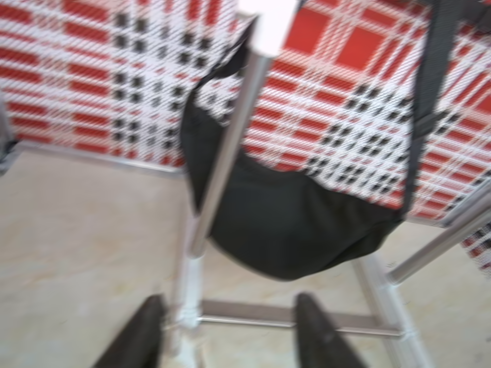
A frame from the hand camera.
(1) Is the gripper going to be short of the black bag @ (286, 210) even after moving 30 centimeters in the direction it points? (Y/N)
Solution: N
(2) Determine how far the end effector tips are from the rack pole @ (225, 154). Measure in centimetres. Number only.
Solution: 20.2
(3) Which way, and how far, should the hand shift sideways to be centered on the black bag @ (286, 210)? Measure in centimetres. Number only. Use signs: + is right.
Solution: +8.3
